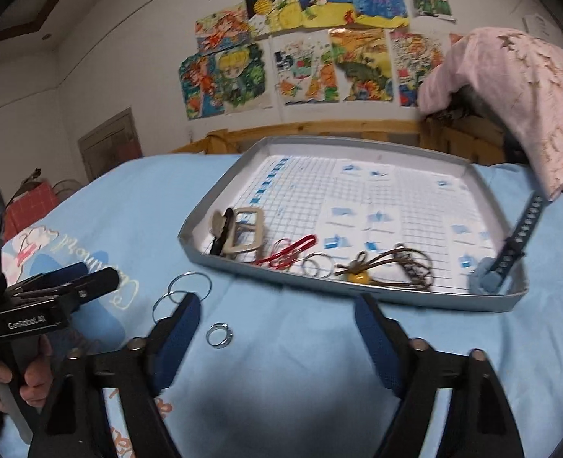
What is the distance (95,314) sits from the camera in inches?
7.04

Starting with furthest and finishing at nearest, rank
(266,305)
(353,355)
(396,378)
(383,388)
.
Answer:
(266,305) > (353,355) > (383,388) > (396,378)

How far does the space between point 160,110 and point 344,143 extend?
4.286 feet

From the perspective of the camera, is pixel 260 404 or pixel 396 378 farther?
pixel 260 404

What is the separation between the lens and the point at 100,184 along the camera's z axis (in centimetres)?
39.5

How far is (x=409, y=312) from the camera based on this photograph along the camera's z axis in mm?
159

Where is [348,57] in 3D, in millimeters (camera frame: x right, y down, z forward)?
(300, -759, 810)

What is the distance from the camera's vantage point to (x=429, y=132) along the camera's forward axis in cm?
82.5

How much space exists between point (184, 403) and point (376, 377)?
128 mm

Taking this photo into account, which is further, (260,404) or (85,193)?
(85,193)

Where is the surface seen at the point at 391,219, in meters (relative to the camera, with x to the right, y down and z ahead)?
(0.122, -0.011, 0.243)

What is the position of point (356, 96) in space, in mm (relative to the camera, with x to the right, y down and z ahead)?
(337, -593, 903)

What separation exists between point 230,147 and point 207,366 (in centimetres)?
112.0

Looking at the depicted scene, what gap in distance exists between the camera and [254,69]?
37.11 inches

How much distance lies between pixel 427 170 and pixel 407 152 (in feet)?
0.138

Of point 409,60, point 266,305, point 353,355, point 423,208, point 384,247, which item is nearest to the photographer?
point 353,355

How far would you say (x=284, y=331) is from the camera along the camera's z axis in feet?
0.546

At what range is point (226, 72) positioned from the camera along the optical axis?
97.7 centimetres

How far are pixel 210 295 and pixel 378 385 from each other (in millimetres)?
160

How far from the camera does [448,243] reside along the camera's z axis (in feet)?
0.669

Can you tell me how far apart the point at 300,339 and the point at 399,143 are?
1.035 m

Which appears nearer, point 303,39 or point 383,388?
point 383,388

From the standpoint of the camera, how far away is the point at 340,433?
3.72 inches
